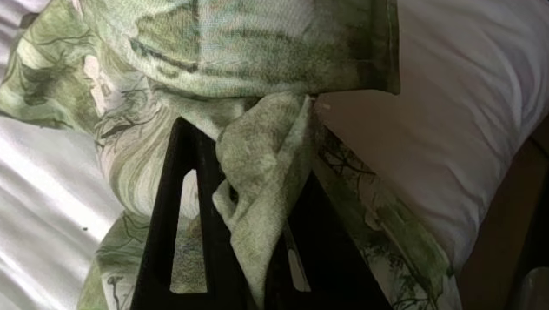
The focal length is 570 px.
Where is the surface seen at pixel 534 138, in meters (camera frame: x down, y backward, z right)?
(-0.017, -0.642, 0.268)

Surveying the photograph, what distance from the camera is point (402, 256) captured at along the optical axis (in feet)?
1.572

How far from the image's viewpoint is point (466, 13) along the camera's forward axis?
0.627m

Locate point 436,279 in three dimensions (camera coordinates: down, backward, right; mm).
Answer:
(102, -490, 129)

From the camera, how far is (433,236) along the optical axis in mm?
507

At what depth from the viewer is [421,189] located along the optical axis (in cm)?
51.9

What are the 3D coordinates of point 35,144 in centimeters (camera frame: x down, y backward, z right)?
(-0.9, -42.6, -19.2)

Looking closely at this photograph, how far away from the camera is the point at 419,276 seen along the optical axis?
48.1 centimetres

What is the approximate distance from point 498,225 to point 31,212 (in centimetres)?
42.9

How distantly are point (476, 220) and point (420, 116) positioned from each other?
106 mm

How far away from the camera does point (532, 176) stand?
0.623 m

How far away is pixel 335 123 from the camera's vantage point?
519mm

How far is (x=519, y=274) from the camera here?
483 millimetres

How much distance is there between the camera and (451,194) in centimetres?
53.0
